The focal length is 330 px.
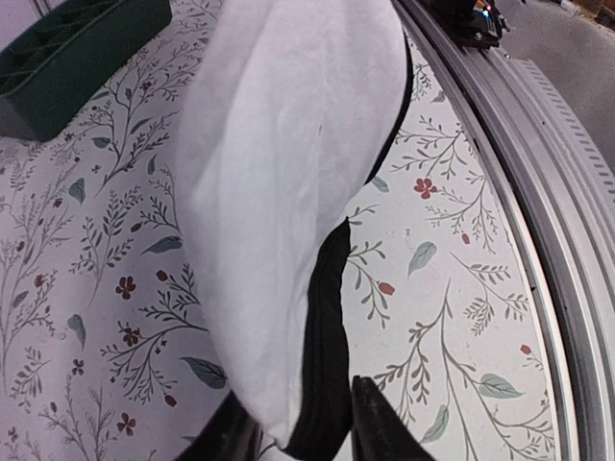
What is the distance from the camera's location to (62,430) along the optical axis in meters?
0.148

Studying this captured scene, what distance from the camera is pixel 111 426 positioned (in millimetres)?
154

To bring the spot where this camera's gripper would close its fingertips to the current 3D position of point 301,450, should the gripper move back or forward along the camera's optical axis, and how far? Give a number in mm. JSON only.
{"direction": "back", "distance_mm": 17}

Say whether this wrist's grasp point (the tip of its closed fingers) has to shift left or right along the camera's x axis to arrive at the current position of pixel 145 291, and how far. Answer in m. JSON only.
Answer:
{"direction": "left", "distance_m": 0.107}

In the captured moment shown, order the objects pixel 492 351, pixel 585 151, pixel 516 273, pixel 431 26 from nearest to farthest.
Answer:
pixel 492 351
pixel 516 273
pixel 585 151
pixel 431 26

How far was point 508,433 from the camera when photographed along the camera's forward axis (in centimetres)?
14.2

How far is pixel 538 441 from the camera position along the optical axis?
13.6cm

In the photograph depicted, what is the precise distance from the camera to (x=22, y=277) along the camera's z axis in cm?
20.7

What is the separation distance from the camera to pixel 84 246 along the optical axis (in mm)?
219

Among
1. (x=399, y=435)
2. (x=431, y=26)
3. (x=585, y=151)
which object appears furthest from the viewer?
(x=431, y=26)

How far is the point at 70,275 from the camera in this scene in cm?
20.7

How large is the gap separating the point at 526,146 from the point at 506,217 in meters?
0.083

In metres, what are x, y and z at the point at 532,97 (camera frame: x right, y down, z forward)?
(0.259, -0.146, 0.290)

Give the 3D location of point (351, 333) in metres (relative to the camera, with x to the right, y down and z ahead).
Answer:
(0.027, 0.063, 0.183)

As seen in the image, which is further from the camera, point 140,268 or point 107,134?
point 107,134

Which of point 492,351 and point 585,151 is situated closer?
point 492,351

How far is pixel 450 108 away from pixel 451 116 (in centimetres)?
1.4

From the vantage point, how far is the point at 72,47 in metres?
0.261

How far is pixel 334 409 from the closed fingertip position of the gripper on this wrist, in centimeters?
1.2

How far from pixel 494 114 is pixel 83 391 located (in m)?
0.418

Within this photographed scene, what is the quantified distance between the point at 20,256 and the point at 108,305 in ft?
0.404

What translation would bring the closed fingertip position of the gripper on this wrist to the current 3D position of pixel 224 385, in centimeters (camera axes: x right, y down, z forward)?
(-4.6, 4.0, 7.6)

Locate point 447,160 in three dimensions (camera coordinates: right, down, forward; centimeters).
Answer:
(11.6, -5.3, 24.6)

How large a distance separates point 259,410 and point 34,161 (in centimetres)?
37.9

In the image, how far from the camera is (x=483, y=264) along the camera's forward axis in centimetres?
19.9

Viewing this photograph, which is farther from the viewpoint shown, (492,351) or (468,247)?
(468,247)

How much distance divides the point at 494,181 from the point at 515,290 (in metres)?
0.098
